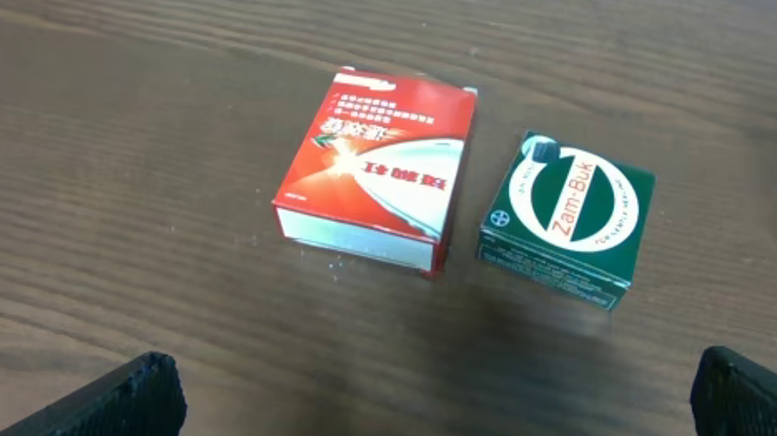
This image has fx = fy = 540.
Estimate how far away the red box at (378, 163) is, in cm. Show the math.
Physical size: about 6.9 cm
Opposite edges: (302, 145), (456, 182)
Size in pixels = sqrt((456 - 302)^2 + (182 - 145)^2) = 158 px
Depth = focal length * physical size / size in pixels = 540 * 6.9 / 158 = 23.6 cm
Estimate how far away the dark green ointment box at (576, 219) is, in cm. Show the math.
Physical size: about 6.1 cm
Opposite edges: (499, 189), (640, 245)
Size in pixels = sqrt((640 - 499)^2 + (245 - 189)^2) = 152 px
Depth = focal length * physical size / size in pixels = 540 * 6.1 / 152 = 21.7 cm
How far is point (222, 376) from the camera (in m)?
0.206
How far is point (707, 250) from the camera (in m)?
0.251
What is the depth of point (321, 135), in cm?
24.2
